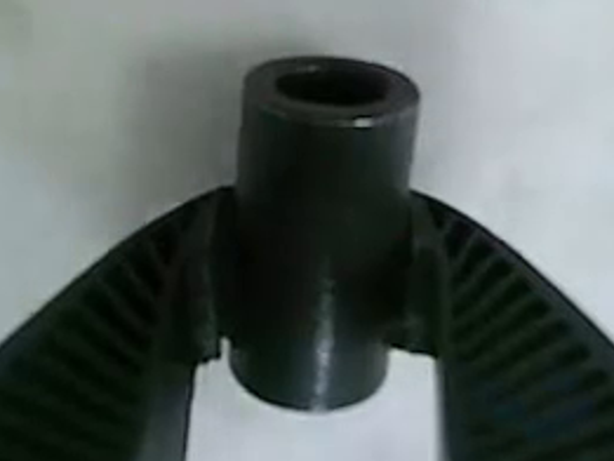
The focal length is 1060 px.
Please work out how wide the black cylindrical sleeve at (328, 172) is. 2 centimeters
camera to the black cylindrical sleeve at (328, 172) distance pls 11 centimeters.
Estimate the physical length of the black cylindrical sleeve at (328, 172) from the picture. About 4 centimeters.
